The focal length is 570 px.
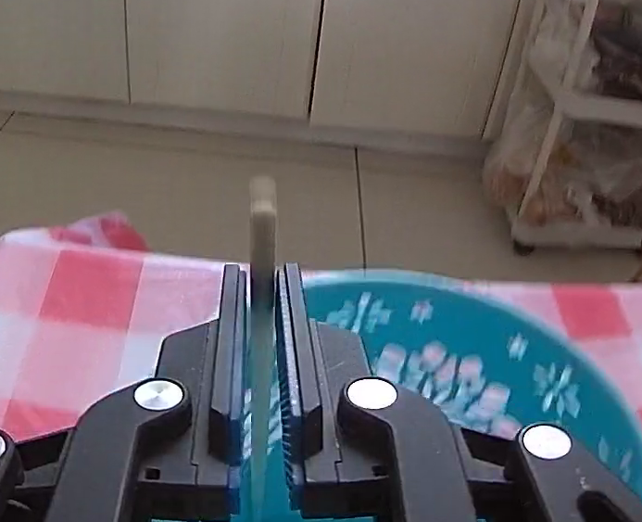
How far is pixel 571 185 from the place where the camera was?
38.13 inches

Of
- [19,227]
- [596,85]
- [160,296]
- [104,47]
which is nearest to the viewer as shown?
[160,296]

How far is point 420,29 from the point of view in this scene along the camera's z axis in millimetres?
977

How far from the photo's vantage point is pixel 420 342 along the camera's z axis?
0.552 feet

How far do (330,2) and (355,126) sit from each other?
0.276m

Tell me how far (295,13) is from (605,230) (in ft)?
2.316

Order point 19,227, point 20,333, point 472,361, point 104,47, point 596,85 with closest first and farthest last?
1. point 472,361
2. point 20,333
3. point 596,85
4. point 19,227
5. point 104,47

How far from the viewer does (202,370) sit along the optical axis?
9.0 centimetres

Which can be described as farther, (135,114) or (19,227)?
(135,114)

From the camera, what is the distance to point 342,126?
114.4cm

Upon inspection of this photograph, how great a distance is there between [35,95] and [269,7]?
1.823 feet

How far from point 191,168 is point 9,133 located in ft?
1.406

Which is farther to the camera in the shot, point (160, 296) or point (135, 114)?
point (135, 114)

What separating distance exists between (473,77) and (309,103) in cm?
33.2

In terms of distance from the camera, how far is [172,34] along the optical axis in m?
0.990

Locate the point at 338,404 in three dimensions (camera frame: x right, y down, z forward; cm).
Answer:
(0.3, 2.2, 8.4)

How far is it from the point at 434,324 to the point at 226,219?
34.99 inches

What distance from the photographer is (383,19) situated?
96.4 cm

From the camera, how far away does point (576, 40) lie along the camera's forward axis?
0.758 meters

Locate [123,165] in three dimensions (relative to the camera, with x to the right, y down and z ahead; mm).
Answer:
(-393, -183, 1079)

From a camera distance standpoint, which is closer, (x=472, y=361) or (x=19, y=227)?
(x=472, y=361)

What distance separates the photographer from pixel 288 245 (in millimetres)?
1001

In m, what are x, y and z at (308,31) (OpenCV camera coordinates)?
(-0.017, -0.418, 0.985)
